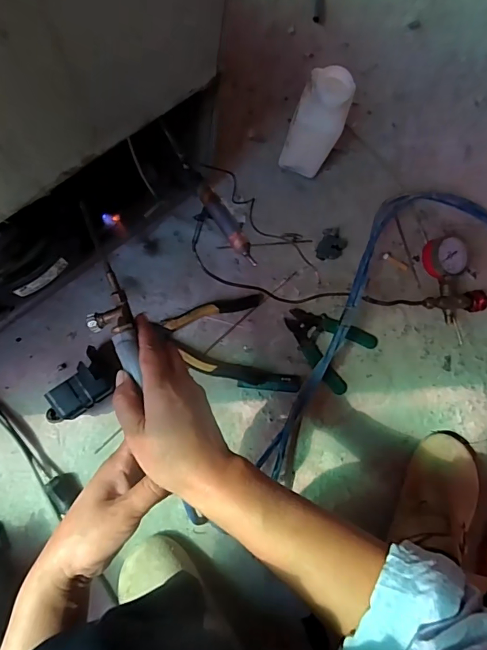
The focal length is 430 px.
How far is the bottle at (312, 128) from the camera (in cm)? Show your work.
Edges: (339, 66), (298, 174)
Physical size parallel to the image plane ≈ 15.4 cm
Size in the image = sqrt((339 - 298)^2 + (174 - 66)^2) = 116 px
Distance = focal length * physical size / size in the image = 430 * 15.4 / 116 = 57.1 cm
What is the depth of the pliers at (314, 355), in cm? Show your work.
Edges: (290, 309), (344, 393)
Physical size parallel to the image plane ≈ 14.4 cm
Size in the image = sqrt((344 - 290)^2 + (393 - 309)^2) = 100 px
Distance = focal length * physical size / size in the image = 430 * 14.4 / 100 = 61.9 cm
